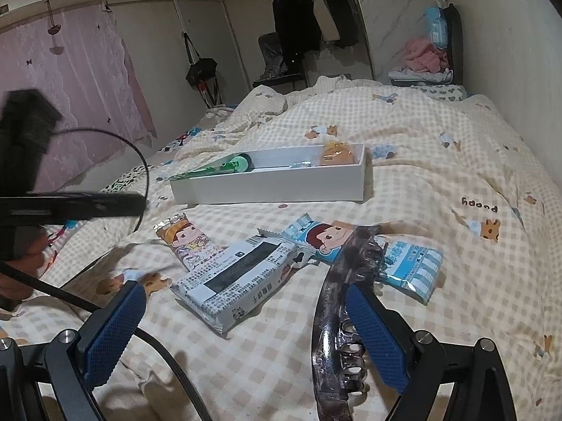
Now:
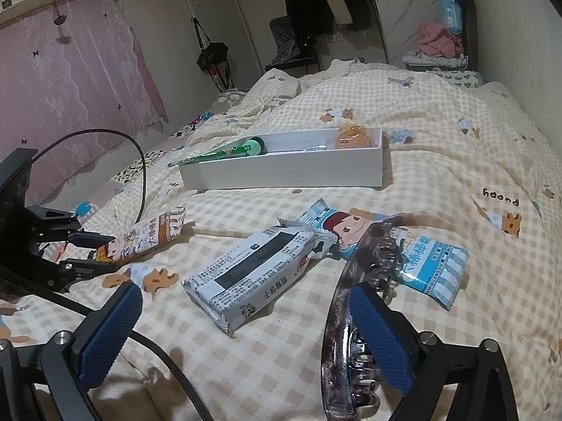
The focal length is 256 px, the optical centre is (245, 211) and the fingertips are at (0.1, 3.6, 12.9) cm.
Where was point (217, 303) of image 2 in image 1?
[210, 306]
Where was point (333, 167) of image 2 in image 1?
[317, 182]
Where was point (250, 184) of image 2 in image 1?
[238, 199]
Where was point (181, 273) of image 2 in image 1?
[174, 278]
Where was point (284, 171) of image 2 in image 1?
[270, 187]
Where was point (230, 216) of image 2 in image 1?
[221, 230]
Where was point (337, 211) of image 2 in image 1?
[321, 223]
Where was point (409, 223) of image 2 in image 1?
[387, 231]
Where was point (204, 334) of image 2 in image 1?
[197, 333]
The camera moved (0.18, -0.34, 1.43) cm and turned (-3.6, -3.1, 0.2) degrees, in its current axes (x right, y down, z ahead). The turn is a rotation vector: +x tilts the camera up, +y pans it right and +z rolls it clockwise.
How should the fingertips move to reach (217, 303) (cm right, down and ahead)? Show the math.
In image 1: (210, 306)
Lens distortion: small
Without the rotation = (210, 306) rotated by (3.6, 3.1, -0.2) degrees = (225, 288)
Disparity in y = 288 - 303 = -15 px
Pixels from centre = 288 - 211 = 77 px
Depth = (focal length × move down - pixels from centre × move ahead) / disparity = (256 × (-0.34) - 77 × 1.43) / (-15) = (-87.04 - 110.11) / (-15) = -197.15 / (-15) = 13.1 cm
Right of the camera ≈ -1.5 cm
Down from the camera ≈ 5.0 cm
Offset = (right, down, depth) - fingertips = (-1.5, 5.0, 13.1) - (0.1, 3.6, 12.9) = (-1.6, 1.4, 0.2) cm
Between the fingers? maybe
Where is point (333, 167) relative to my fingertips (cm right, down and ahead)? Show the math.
In image 1: (317, 182)
Lens distortion: small
Without the rotation = (317, 182) rotated by (3.6, 3.1, -0.2) degrees = (333, 165)
Disparity in y = 165 - 167 = -2 px, too small to triangulate
Depth by eye ≈ 24.4 cm
Right of the camera ≈ 8.9 cm
Down from the camera ≈ -4.4 cm
Offset = (right, down, depth) - fingertips = (8.9, -4.4, 24.4) - (0.1, 3.6, 12.9) = (8.8, -8.0, 11.5) cm
Between the fingers? no
